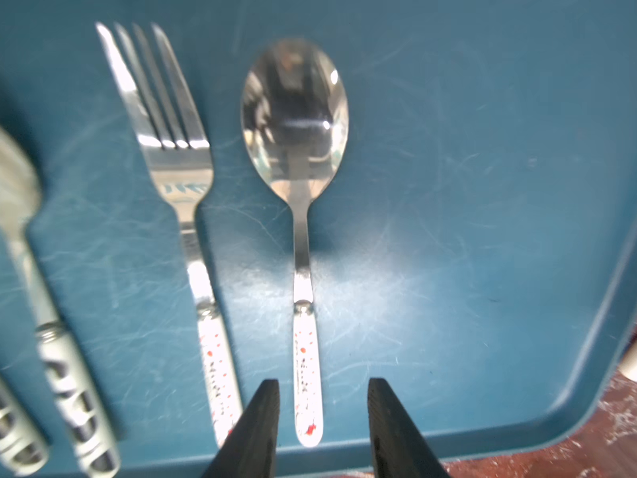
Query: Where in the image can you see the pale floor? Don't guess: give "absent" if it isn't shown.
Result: absent
Query: Point to a blue tray. Don't guess: give "absent" if it isn't shown.
Result: (499, 232)
